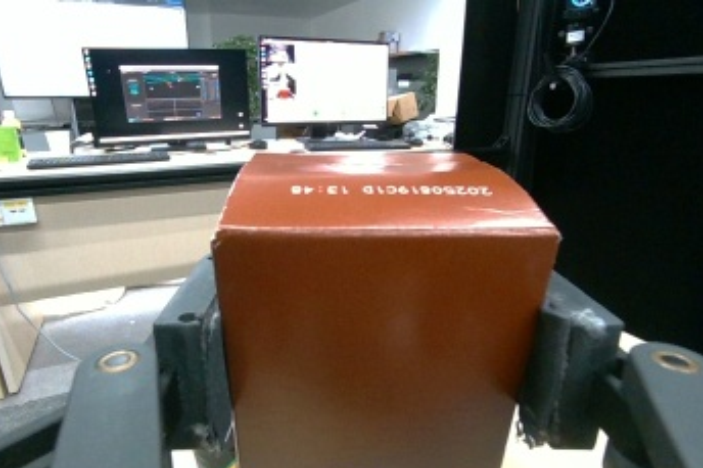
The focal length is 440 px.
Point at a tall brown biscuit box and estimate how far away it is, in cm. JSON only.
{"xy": [385, 250], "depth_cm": 6.6}
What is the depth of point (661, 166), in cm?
110.9
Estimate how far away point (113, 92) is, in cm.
164.9
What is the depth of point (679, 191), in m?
1.081
